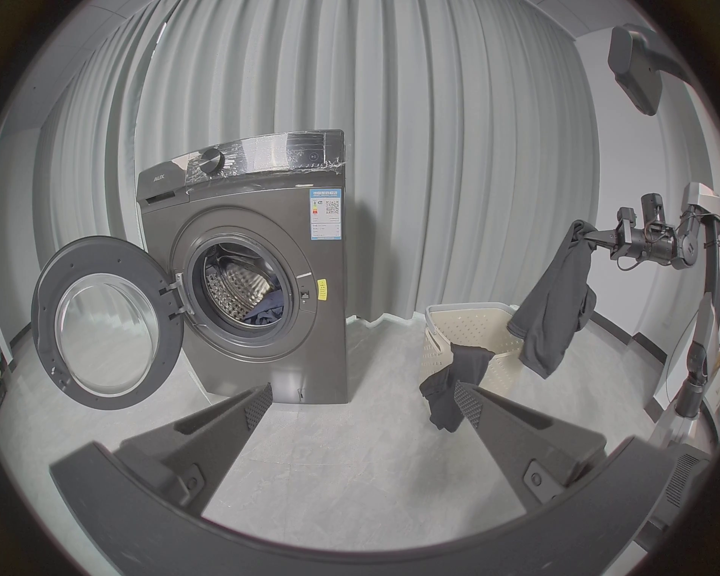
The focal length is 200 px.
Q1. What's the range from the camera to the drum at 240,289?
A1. 76.1 cm

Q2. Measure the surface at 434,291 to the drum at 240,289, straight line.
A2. 104.5 cm

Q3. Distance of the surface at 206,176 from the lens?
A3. 33.0 cm

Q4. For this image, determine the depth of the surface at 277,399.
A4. 63.2 cm

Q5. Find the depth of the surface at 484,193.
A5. 92.3 cm

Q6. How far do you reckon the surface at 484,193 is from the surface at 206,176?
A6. 123.5 cm

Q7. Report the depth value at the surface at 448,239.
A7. 100.8 cm

